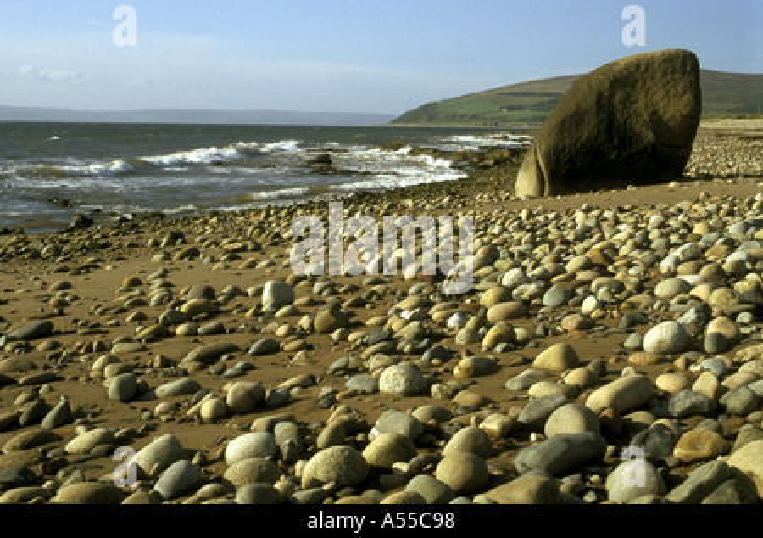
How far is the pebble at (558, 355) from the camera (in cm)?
336.3
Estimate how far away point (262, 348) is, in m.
4.22
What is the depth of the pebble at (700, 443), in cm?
227.5
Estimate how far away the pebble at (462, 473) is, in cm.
226.8
